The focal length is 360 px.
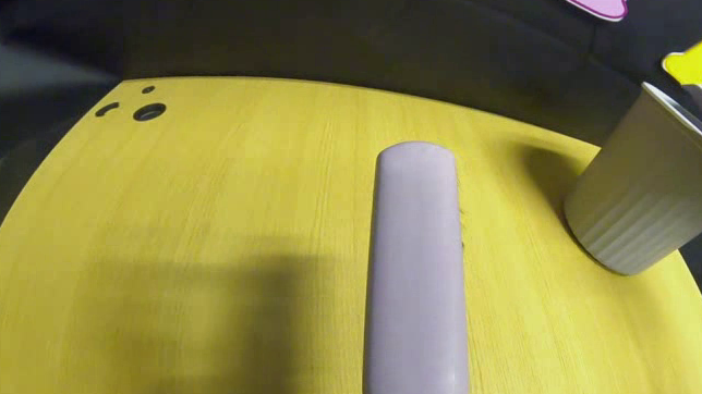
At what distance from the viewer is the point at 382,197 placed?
0.430 feet

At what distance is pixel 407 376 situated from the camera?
0.288 feet

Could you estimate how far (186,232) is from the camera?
0.29 metres

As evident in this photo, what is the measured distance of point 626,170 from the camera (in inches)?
11.79

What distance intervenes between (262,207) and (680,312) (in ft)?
1.89

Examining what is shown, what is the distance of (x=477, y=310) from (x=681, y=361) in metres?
0.33

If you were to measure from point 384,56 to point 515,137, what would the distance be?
0.26 m

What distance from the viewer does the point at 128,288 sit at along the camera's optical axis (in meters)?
0.24

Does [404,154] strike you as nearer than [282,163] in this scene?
Yes

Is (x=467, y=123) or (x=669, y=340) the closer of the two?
(x=669, y=340)

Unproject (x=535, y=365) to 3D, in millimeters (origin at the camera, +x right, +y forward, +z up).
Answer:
(157, 235, -161)

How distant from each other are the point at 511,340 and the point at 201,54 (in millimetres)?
594

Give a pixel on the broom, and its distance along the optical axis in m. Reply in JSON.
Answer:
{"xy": [415, 298], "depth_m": 0.103}

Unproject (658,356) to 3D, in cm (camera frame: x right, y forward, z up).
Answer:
(35.9, 24.7, -19.7)

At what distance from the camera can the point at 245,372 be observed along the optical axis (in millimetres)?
207

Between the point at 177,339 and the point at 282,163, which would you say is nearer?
the point at 177,339

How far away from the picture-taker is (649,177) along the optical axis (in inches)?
10.62

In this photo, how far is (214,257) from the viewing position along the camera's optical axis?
27.2cm
